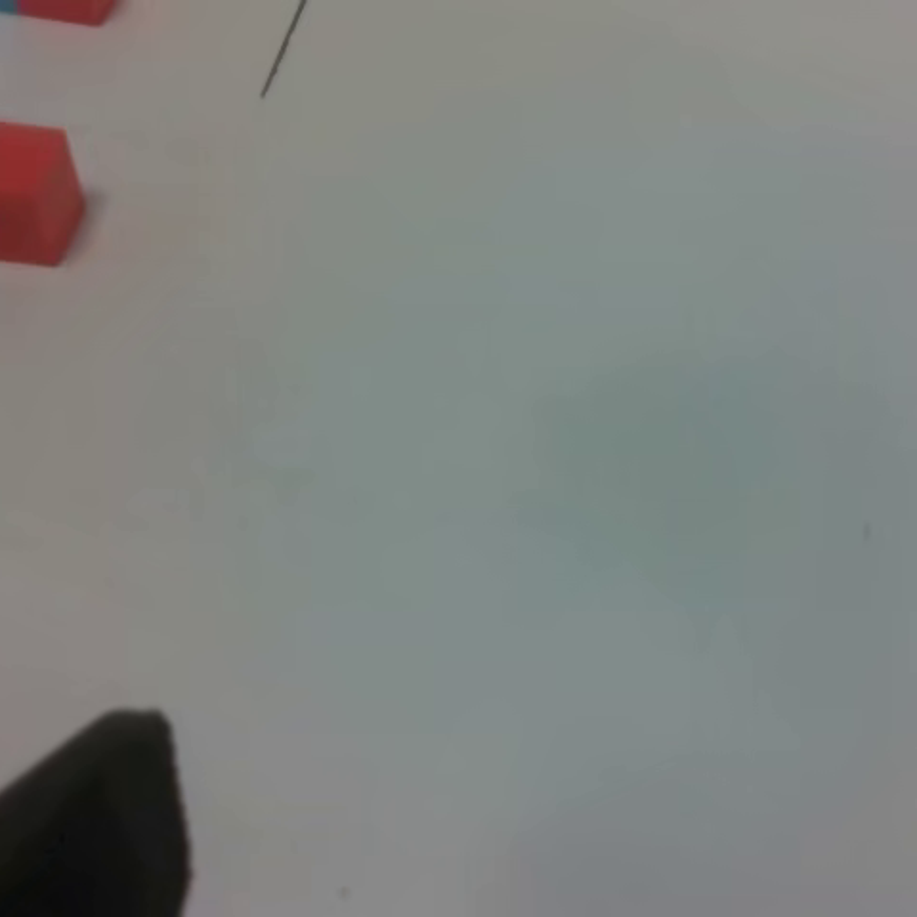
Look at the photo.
The lateral correction needed for the red cube @ (12, 186) is to the left.
In this image, the depth of the red cube @ (12, 186) is roughly 45.4 centimetres.
